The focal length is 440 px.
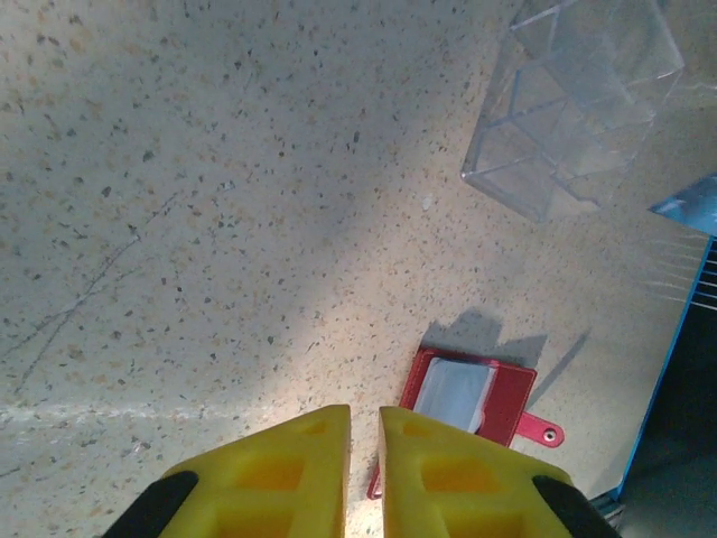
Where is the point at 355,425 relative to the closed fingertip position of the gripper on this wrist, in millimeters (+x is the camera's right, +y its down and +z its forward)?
(-3, 60, 168)

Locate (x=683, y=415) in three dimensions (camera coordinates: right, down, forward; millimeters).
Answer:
(532, 240, 705)

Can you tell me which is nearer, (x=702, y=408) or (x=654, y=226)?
(x=654, y=226)

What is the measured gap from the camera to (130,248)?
15.9cm

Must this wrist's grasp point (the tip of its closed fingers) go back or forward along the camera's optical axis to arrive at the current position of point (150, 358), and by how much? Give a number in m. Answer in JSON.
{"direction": "forward", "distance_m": 0.081}

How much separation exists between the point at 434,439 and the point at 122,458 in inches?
6.22

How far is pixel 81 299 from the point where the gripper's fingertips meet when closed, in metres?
0.119

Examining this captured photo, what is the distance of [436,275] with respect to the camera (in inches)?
10.79

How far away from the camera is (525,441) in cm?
42.4

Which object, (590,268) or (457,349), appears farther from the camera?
(590,268)

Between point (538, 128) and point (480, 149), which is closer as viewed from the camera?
point (480, 149)

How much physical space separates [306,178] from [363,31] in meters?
0.072

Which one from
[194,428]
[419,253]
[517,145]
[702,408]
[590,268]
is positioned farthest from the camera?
[702,408]

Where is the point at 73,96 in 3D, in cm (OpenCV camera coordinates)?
(-9.1, -5.5, 13.8)

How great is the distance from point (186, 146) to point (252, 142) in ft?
0.088

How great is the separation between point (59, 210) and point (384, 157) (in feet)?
0.472

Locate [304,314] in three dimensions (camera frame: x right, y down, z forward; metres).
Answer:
(-0.027, 0.023, 0.217)

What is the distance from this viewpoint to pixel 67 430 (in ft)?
0.528

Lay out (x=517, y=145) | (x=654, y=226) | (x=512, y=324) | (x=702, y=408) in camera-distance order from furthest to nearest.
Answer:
(x=702, y=408) > (x=654, y=226) > (x=512, y=324) > (x=517, y=145)

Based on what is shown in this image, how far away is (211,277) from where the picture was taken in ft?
0.597

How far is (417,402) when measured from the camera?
0.280 meters

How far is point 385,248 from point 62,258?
0.490 ft

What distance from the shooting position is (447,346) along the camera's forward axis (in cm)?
30.0

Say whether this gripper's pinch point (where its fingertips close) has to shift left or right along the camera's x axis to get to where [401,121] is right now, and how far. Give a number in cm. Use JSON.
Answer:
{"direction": "right", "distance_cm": 2.1}

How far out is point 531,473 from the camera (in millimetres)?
63

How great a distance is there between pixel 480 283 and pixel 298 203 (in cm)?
16.0

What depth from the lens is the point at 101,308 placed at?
15.8cm
